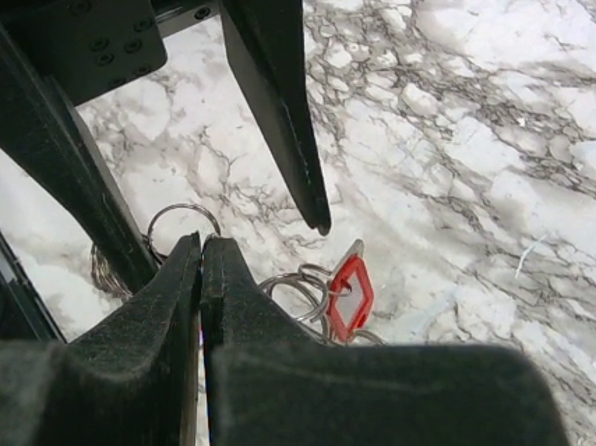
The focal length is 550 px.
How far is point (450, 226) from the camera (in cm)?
41.9
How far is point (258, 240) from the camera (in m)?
0.46
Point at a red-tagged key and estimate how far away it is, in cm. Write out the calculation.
Location: (351, 301)
Edge pixels: (331, 291), (373, 291)
Size in pixels = 373 - 331 = 42 px
Actual size ≈ 3.1 cm
Distance from the camera = focal length * actual size / size in pixels = 550 * 3.1 / 42 = 40.6 cm
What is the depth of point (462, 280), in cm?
39.7
